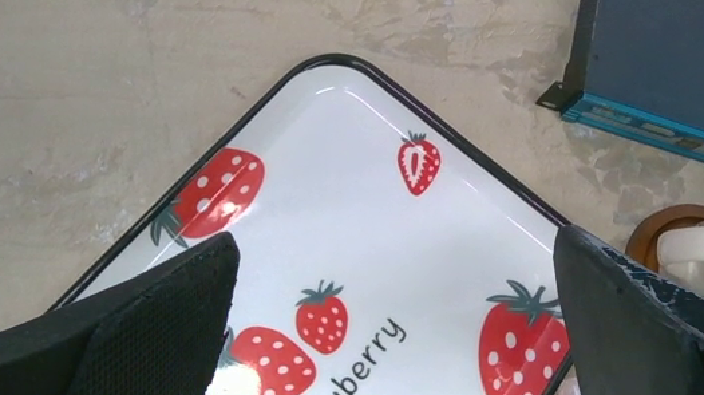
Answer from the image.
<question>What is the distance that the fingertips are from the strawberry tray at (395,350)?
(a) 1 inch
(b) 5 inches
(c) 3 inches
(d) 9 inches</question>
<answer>d</answer>
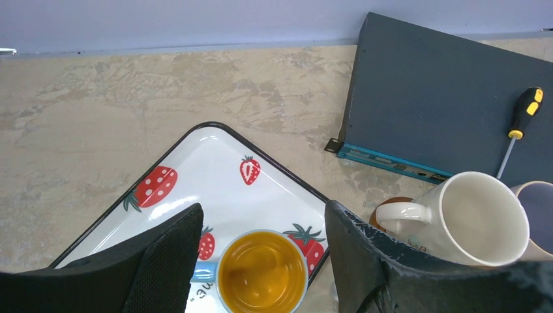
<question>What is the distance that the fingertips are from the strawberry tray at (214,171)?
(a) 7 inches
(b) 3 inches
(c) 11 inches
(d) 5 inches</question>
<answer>c</answer>
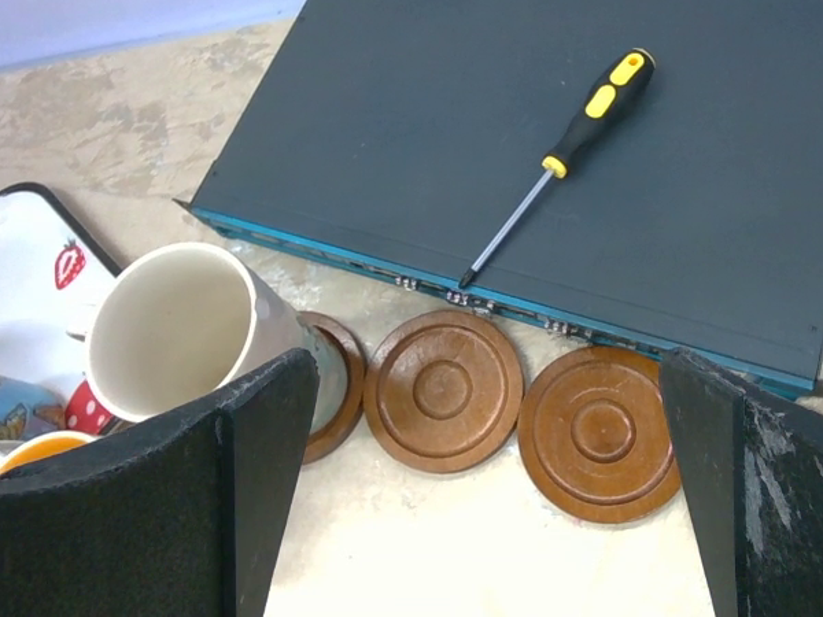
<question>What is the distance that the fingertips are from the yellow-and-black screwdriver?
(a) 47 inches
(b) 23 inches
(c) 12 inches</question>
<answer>c</answer>
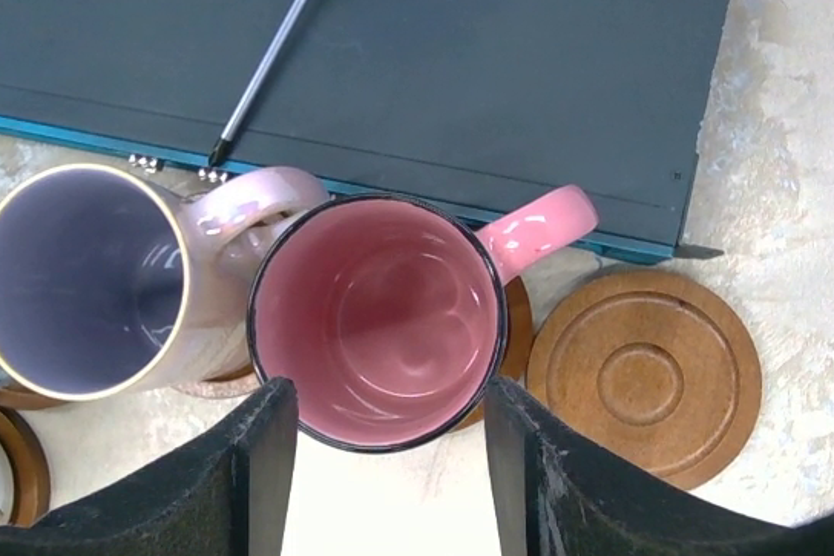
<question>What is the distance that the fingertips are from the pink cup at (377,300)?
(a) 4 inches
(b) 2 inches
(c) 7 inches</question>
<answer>c</answer>
